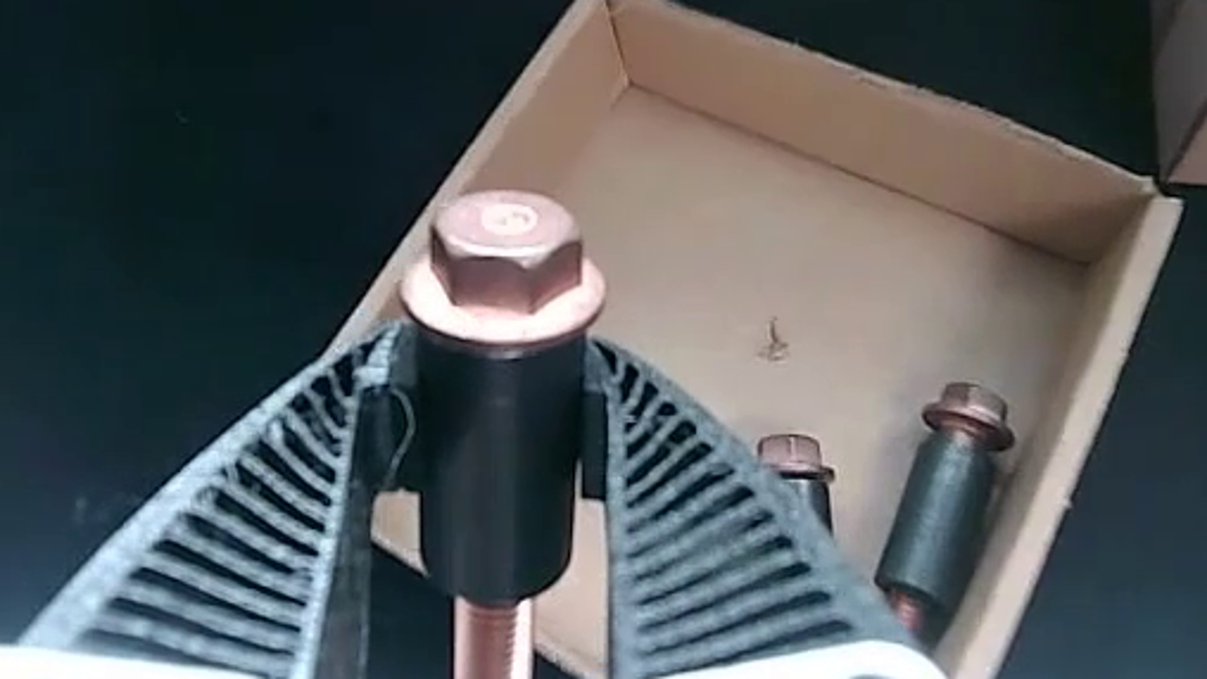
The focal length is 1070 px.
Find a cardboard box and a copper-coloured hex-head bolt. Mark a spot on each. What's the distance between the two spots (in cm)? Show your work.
Cardboard box: at (763, 193), depth ≈ 30.7 cm
Copper-coloured hex-head bolt: at (968, 409), depth ≈ 25.0 cm
Offset across the image ≈ 6.0 cm
Depth offset = 30.7 - 25.0 = 5.7 cm
Distance = √(offset across the image² + depth offset²) = √(6.0² + 5.7²) = 8.3 cm
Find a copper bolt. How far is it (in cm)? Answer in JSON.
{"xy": [493, 635], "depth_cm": 13.8}
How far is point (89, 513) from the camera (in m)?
0.296
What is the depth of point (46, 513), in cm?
29.8
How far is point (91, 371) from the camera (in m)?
0.320
